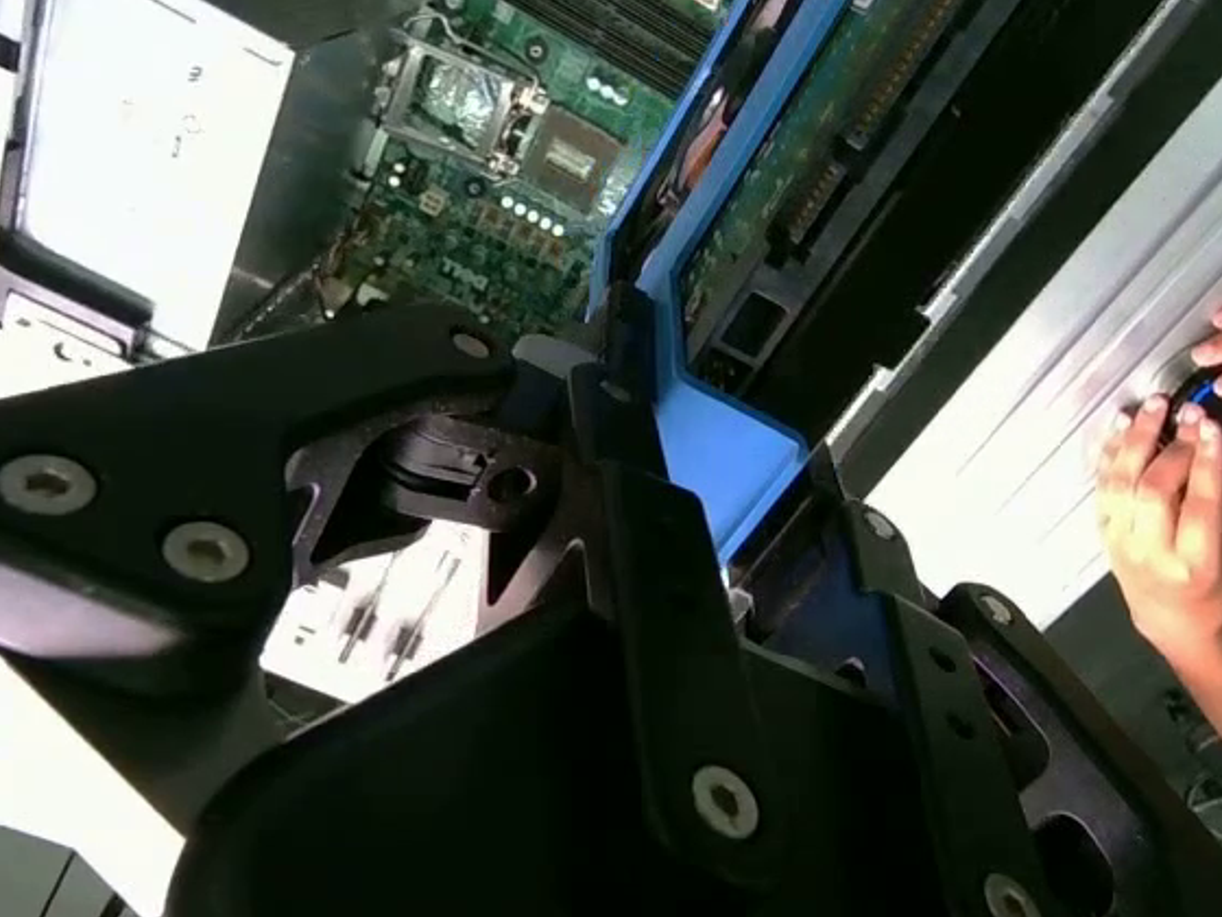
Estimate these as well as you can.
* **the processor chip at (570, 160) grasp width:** 1.6in
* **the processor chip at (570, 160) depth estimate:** 17.2in
